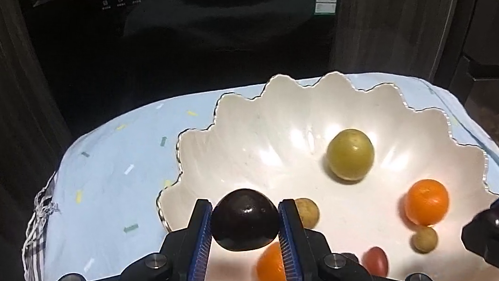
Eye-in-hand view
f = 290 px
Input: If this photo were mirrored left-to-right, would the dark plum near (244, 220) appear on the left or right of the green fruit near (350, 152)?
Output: Right.
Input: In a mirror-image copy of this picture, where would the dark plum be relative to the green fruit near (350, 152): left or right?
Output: Right.
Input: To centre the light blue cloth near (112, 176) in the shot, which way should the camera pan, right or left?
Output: Left.
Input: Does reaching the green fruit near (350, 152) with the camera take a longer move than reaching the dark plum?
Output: Yes.
